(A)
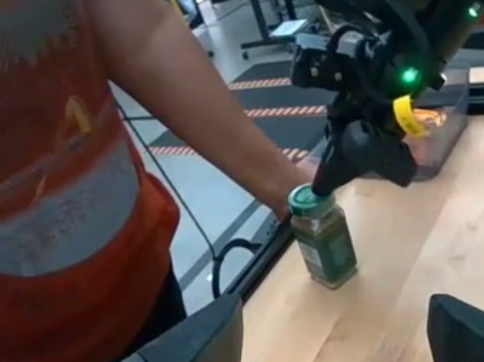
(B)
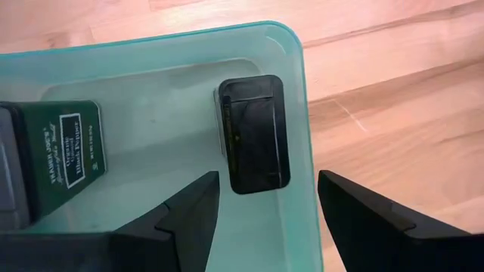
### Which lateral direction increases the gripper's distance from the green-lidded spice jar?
Right.

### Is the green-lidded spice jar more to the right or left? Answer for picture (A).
Right.

